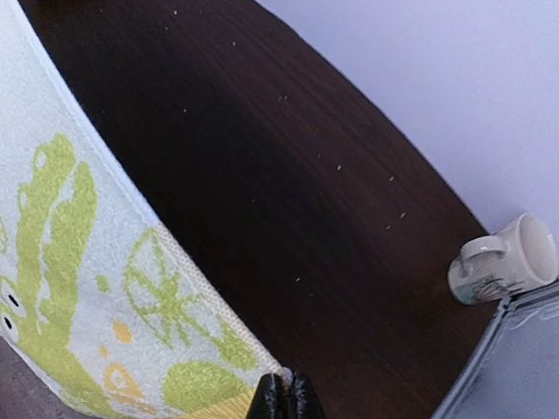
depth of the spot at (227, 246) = 15 inches
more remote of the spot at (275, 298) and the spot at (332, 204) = The spot at (332, 204)
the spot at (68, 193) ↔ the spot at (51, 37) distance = 20 inches
